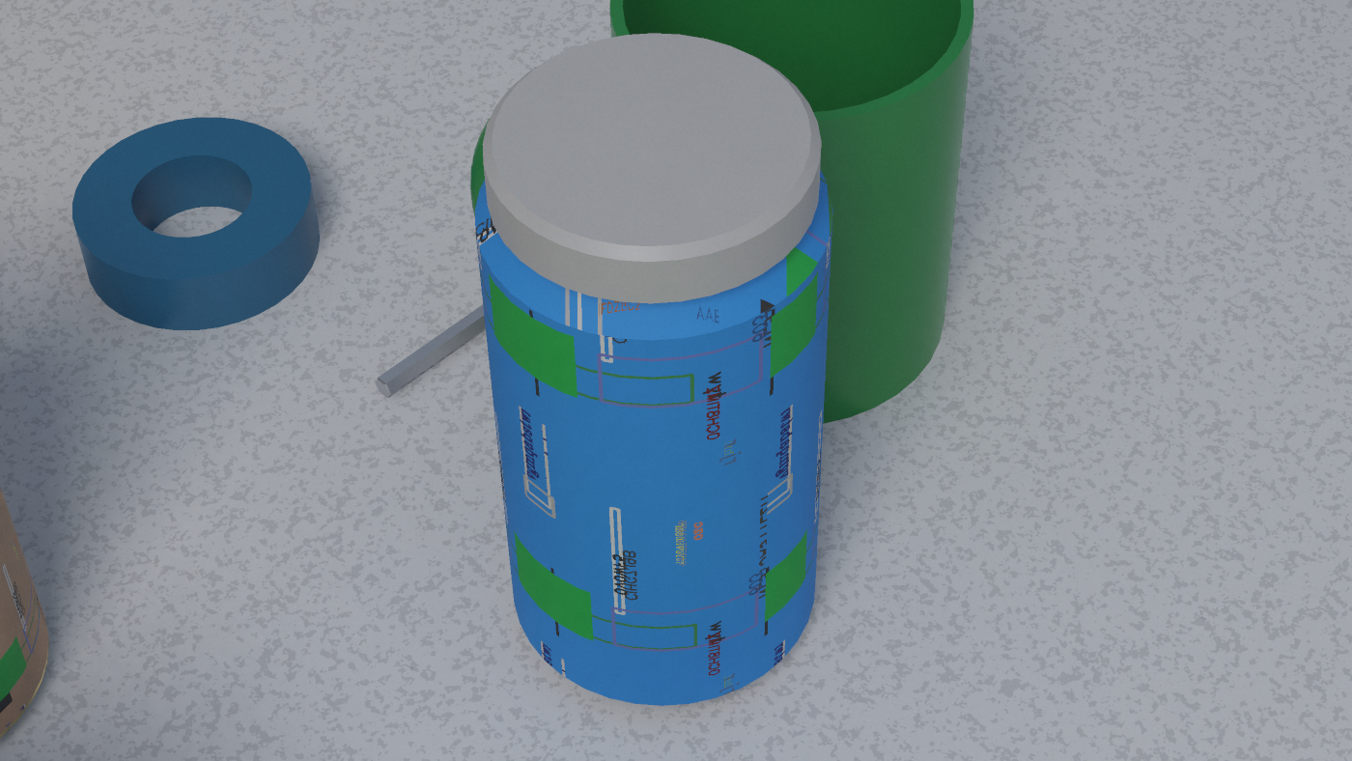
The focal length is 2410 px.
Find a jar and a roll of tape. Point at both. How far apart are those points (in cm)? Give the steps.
Jar: pixel (658, 360), depth ≈ 46.1 cm
Roll of tape: pixel (206, 264), depth ≈ 62.5 cm
Offset in the image plane ≈ 12.1 cm
Depth offset = 62.5 - 46.1 = 16.4 cm
Distance = √(offset in the image plane² + depth offset²) = √(12.1² + 16.4²) = 20.4 cm
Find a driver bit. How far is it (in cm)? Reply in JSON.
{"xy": [432, 353], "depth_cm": 62.1}
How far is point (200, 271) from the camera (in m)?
0.623
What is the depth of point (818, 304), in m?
0.480
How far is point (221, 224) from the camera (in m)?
0.662
